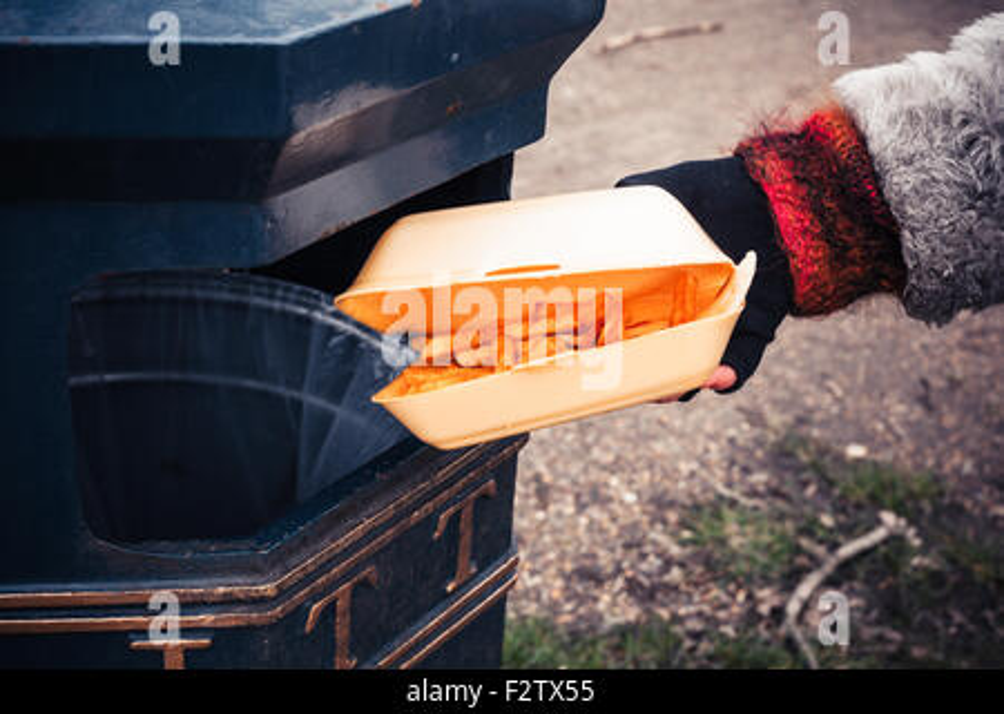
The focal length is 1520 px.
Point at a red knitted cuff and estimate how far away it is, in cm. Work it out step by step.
Location: (828, 210)
Edges: (799, 128), (857, 297)
Size in the image = √((857 − 799)² + (297 − 128)²) = 179 px
Physical size ≈ 10.2 cm
Depth = focal length × physical size / size in the image = 1520 × 10.2 / 179 = 86.6 cm
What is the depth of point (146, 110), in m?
0.65
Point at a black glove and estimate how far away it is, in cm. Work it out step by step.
Location: (735, 239)
Edges: (703, 161), (759, 362)
Size in the image = √((759 − 703)² + (362 − 161)²) = 209 px
Physical size ≈ 12.3 cm
Depth = focal length × physical size / size in the image = 1520 × 12.3 / 209 = 89.5 cm
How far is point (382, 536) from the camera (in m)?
0.80
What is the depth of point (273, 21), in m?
0.66
